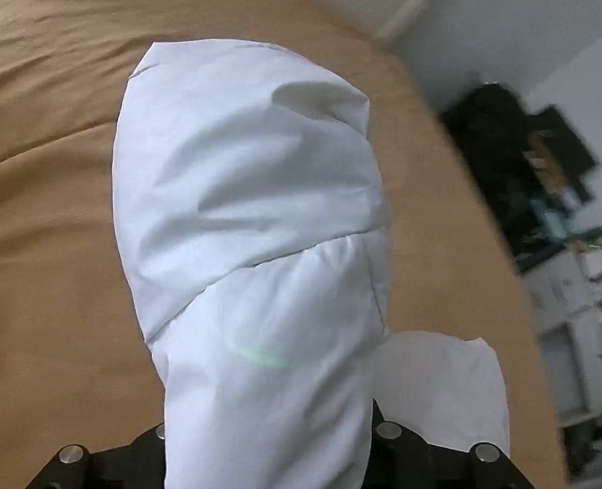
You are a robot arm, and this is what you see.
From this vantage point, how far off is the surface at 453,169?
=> 34.6 in
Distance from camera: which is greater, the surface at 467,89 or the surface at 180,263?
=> the surface at 467,89
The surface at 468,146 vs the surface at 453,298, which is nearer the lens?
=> the surface at 453,298
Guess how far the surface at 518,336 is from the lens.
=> 23.0 in
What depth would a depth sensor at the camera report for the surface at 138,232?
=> 3.2 in
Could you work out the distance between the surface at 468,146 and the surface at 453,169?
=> 32.2 in
